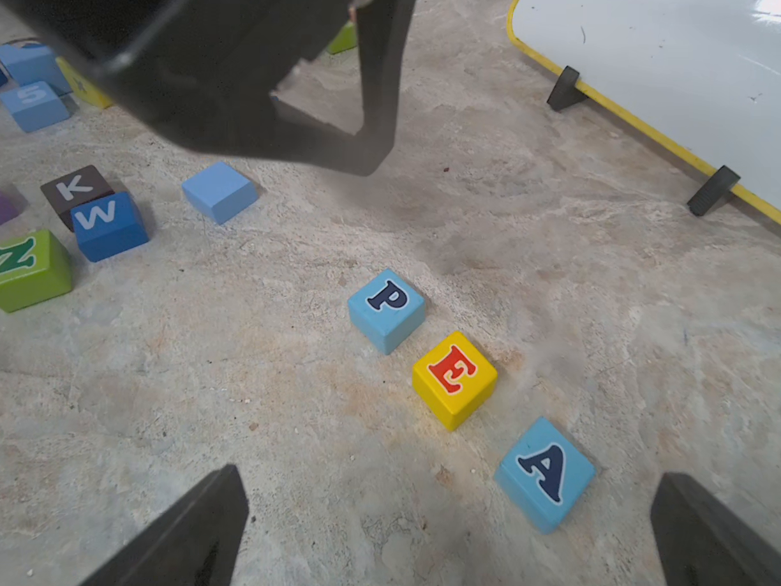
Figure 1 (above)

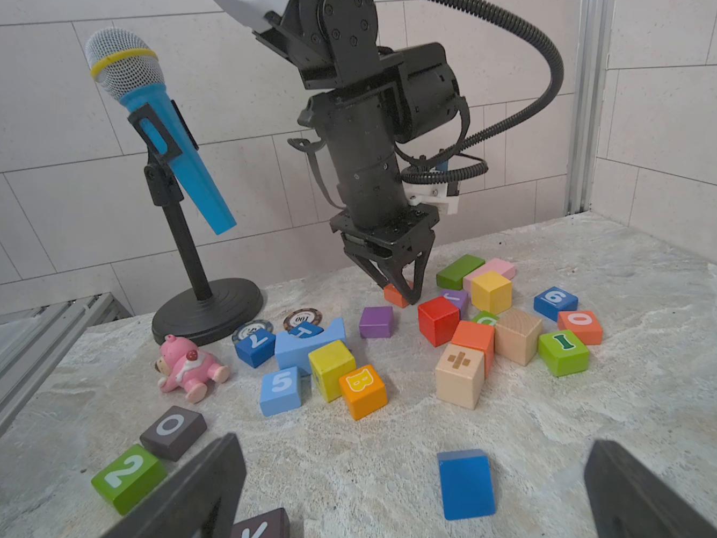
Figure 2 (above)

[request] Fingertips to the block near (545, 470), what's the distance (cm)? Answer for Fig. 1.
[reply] 9.5 cm.
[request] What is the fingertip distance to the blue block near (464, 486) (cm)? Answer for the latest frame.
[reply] 15.2 cm.
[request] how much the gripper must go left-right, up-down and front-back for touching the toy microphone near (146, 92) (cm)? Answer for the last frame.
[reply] 24.1 cm to the left, 6.2 cm up and 28.6 cm forward.
